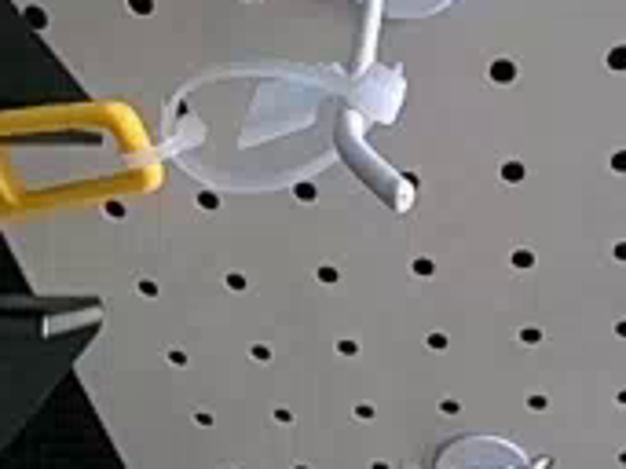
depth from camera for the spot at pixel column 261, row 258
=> about 242 millimetres
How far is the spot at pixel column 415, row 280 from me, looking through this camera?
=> about 236 millimetres
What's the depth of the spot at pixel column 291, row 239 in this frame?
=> about 236 millimetres
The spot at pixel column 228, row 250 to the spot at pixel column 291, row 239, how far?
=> about 20 millimetres
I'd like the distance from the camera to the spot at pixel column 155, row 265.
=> about 252 millimetres
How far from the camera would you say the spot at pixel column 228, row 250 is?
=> about 243 millimetres
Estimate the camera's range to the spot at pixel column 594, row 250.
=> about 218 millimetres
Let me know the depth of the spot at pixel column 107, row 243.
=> about 250 millimetres
